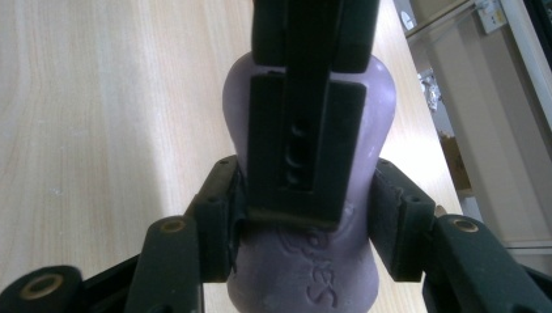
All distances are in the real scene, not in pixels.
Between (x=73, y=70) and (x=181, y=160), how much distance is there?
3.09 inches

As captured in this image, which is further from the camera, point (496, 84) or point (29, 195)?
point (496, 84)

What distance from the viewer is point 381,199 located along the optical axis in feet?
0.255

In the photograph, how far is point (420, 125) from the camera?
436 millimetres

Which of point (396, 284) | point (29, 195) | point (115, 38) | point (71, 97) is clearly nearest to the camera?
point (29, 195)

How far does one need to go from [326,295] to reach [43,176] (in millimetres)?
146

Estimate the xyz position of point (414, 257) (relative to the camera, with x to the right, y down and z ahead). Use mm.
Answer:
(34, 25, 70)

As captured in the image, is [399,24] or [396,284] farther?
[399,24]

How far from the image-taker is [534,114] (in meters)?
0.806

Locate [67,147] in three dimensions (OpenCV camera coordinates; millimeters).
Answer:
(-110, -5, 149)

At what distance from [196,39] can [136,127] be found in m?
0.090

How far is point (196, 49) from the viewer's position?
0.717 feet

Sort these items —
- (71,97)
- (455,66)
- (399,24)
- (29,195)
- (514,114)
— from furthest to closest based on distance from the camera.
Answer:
1. (455,66)
2. (514,114)
3. (399,24)
4. (71,97)
5. (29,195)

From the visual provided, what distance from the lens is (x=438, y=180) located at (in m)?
0.418

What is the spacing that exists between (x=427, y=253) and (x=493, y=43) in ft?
3.513

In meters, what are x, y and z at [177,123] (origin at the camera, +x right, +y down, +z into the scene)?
(-0.067, -0.022, 0.191)

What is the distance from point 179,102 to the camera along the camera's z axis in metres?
0.197

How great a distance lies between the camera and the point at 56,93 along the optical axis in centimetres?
15.3

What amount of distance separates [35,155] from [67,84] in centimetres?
4.3

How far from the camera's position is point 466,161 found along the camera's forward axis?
0.941 meters

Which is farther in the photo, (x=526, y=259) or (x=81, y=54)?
(x=526, y=259)

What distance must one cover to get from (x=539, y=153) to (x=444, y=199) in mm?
640

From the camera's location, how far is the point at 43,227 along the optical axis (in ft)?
0.440
